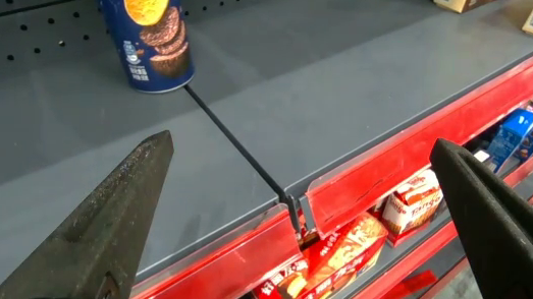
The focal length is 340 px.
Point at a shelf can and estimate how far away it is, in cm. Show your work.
Position in the image: (148, 34)
Opposite edges: (113, 37), (184, 24)
Span in pixels = √((184 − 113)² + (37 − 24)²) = 72 px
True span ≈ 5.7 cm
Depth = focal length × true span ÷ span in pixels = 340 × 5.7 ÷ 72 = 26.9 cm
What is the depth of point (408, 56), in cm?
32.2
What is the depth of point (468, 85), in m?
0.293
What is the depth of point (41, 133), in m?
0.263
